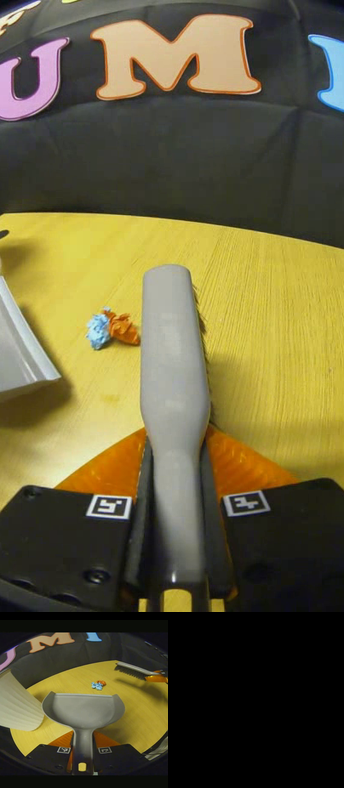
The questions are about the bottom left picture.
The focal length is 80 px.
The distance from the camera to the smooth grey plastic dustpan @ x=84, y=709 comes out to 19.7 centimeters.
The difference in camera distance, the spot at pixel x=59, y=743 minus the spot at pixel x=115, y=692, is -25.8 centimeters.
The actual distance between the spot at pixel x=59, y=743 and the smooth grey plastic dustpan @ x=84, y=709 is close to 12.6 centimeters.
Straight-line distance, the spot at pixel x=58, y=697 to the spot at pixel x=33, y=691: 33.7 centimeters.
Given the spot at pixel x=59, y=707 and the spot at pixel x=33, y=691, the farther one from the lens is the spot at pixel x=33, y=691.
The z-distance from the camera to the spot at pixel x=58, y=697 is 21.9 centimeters.
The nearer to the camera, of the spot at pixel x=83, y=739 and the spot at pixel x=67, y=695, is the spot at pixel x=83, y=739.
